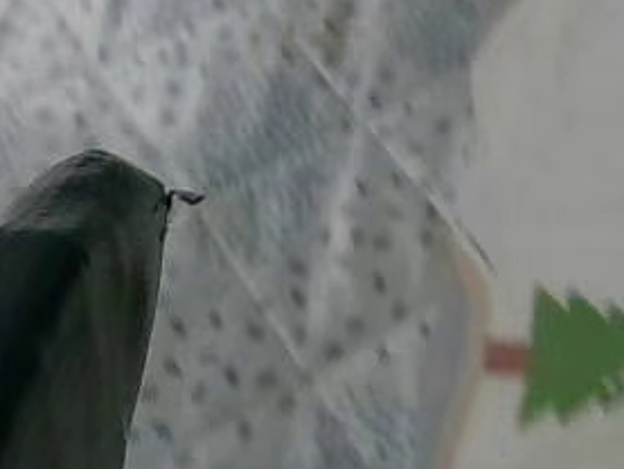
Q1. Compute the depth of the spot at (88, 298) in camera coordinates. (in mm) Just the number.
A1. 77

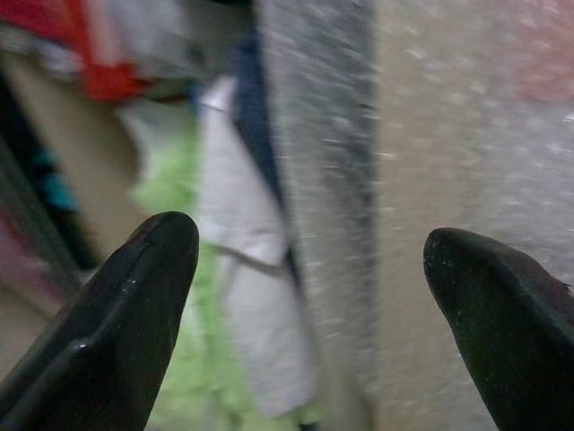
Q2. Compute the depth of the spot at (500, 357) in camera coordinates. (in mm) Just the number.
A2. 71

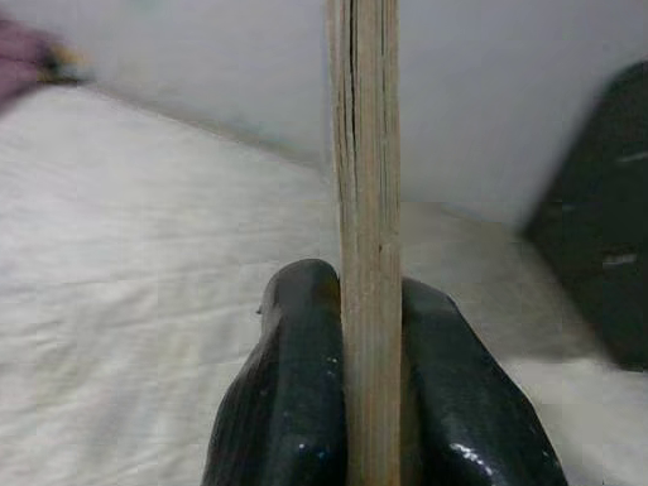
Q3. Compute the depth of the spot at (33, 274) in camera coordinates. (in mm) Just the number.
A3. 667

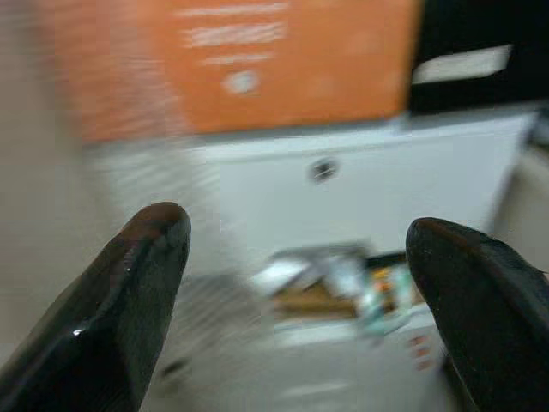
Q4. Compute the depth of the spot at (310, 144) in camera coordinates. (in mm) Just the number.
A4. 321

